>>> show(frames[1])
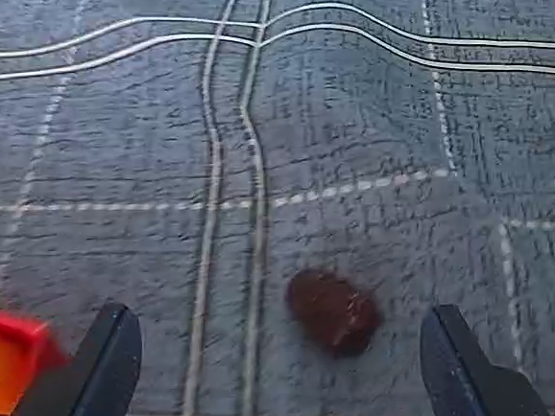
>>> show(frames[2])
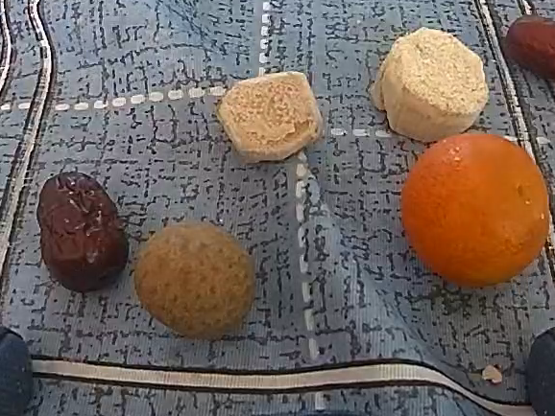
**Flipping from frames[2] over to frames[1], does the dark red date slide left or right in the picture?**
Right.

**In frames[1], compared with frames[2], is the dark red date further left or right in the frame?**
Right.

